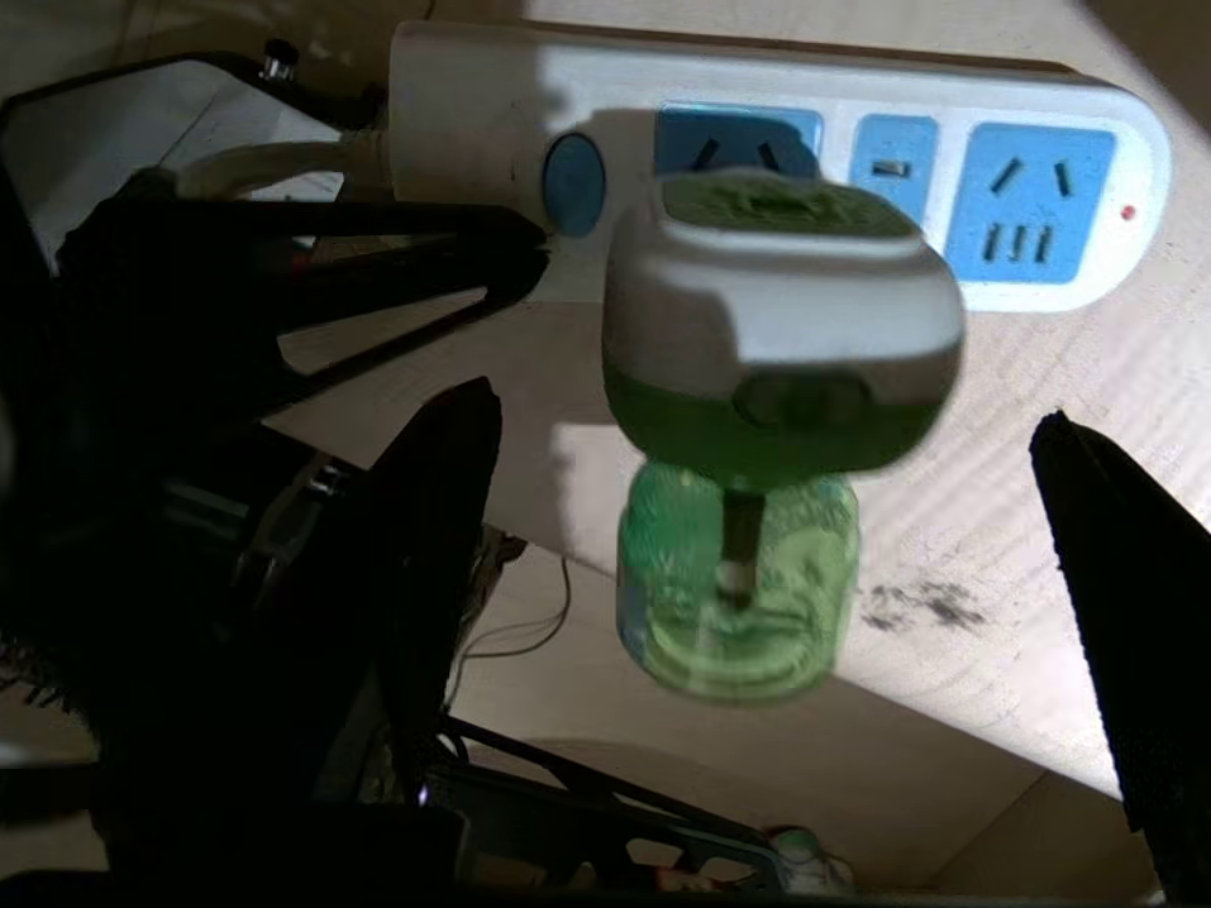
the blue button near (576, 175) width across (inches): 0.5
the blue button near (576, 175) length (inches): 0.8
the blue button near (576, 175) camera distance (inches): 6.6
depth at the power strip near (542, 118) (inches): 6.4
